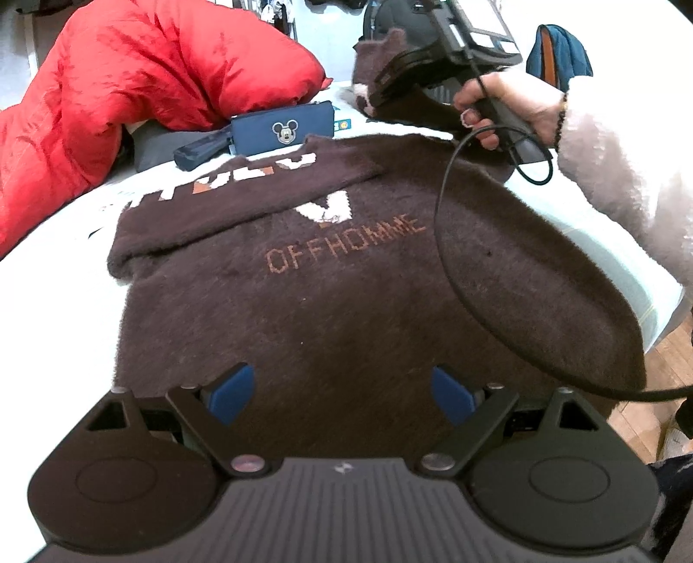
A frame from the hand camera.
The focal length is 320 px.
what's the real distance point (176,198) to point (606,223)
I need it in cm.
58.8 centimeters
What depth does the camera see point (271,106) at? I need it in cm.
54.0 centimeters
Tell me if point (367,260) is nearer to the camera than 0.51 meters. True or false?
True
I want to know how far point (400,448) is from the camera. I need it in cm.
15.7 centimeters
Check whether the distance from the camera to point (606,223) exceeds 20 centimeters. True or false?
True
